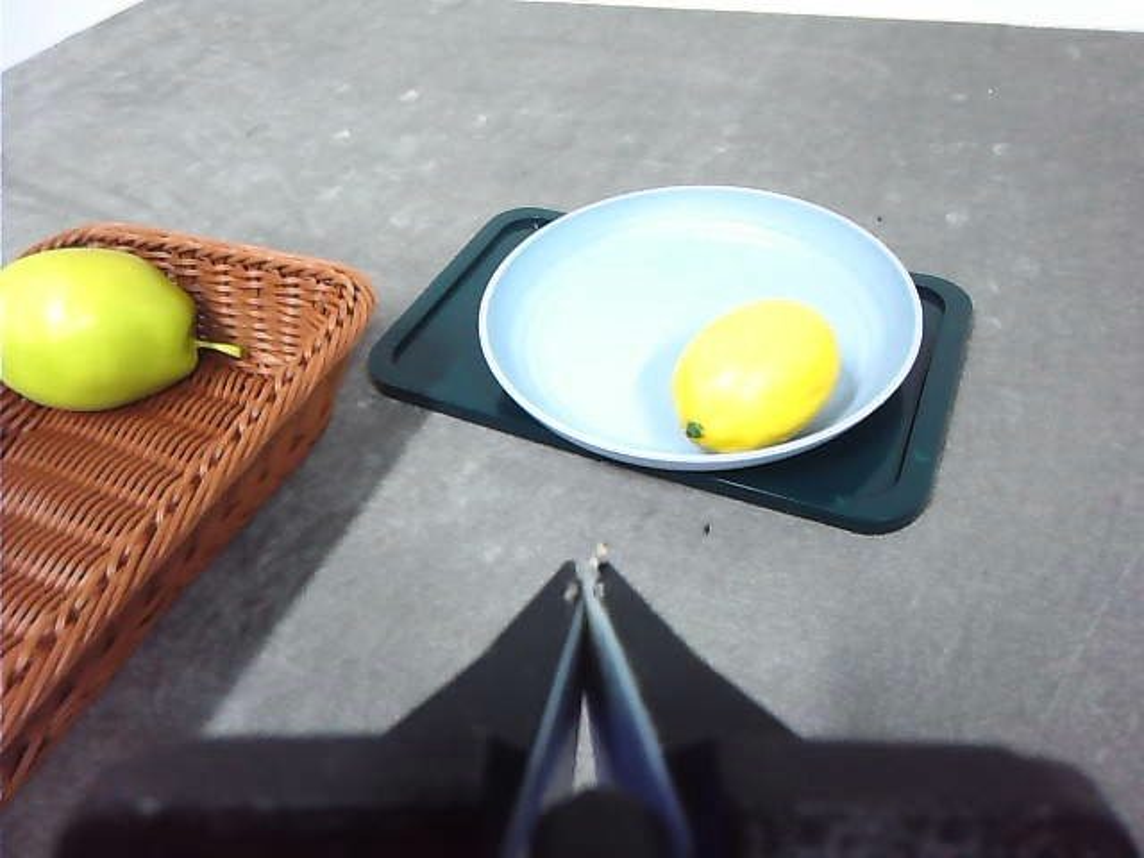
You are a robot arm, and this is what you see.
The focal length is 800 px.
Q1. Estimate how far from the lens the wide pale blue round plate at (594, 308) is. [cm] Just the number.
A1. 40.4

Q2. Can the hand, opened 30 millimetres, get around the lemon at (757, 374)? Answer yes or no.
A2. No.

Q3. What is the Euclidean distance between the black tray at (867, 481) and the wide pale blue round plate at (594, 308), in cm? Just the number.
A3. 15.9

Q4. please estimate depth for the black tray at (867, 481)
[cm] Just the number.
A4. 32.1

